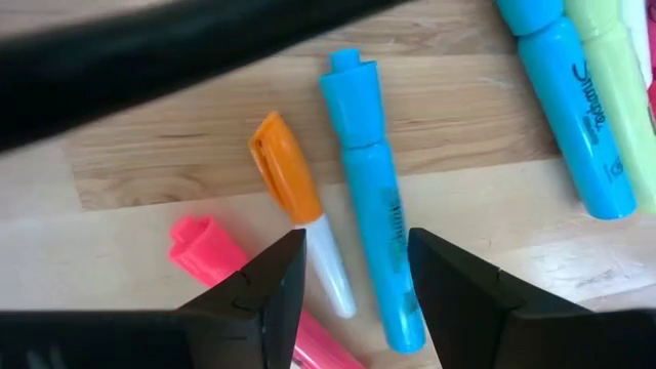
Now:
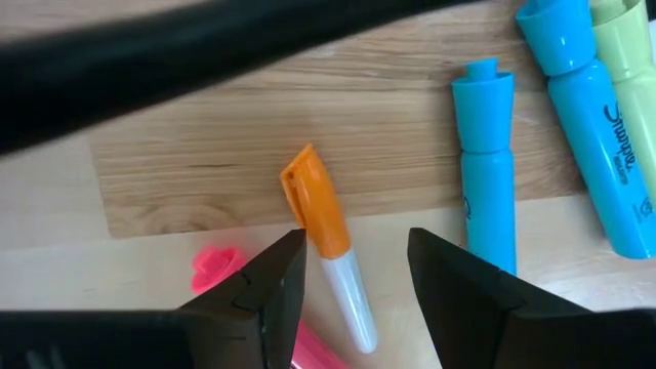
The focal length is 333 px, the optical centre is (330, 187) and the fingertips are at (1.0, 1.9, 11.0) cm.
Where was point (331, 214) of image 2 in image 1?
[302, 182]
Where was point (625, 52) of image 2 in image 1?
[593, 10]
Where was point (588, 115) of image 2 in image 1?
[557, 75]
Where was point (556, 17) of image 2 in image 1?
out of view
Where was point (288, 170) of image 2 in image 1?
[256, 139]
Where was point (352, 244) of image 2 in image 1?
[324, 211]
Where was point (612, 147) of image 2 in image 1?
[581, 106]
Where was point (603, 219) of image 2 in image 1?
[577, 182]
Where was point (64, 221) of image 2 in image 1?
[34, 195]
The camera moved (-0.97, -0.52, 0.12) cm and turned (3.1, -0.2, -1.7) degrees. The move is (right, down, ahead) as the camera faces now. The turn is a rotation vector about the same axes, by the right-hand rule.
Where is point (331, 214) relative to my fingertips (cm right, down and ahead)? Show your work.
Match in image 1: (302, 182)
Lens distortion: small
With the camera's turn undone = (302, 182) rotated by (-3.1, 0.2, 1.7) degrees = (303, 199)
Parallax in x = 303 - 331 = -28 px
Pixels from centre = 303 - 330 = -27 px
Depth = (focal length * move right - pixels from centre * move ahead) / parallax = (333 * (-0.97) - (-27) * 0.12) / (-28) = (-323.01 - (-3.24)) / (-28) = -319.77 / (-28) = 11.4 cm
Right of the camera = (x - centre x) * depth / focal length = (331 - 330) * 11.4 / 333 = 0.0 cm
Down from the camera = (y - centre y) * depth / focal length = (214 - 187) * 11.4 / 333 = 0.9 cm
From the fingertips = (right, down, depth) - fingertips = (0.0, 0.9, 11.4) - (1.0, 1.9, 11.0) = (-1.0, -1.0, 0.4) cm
Between the fingers? maybe
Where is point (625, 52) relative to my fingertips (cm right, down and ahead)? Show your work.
Match in image 1: (593, 10)
Lens distortion: small
With the camera's turn undone = (593, 10) rotated by (-3.1, 0.2, 1.7) degrees = (593, 40)
Parallax in x = 593 - 625 = -32 px
Pixels from centre = 593 - 330 = 263 px
Depth = (focal length * move right - pixels from centre * move ahead) / parallax = (333 * (-0.97) - 263 * 0.12) / (-32) = (-323.01 - 31.56) / (-32) = -354.57 / (-32) = 11.1 cm
Right of the camera ≈ 10.0 cm
Down from the camera ≈ -4.6 cm
From the fingertips = (right, down, depth) - fingertips = (10.0, -4.6, 11.1) - (1.0, 1.9, 11.0) = (9.0, -6.5, 0.1) cm
Between the fingers? no
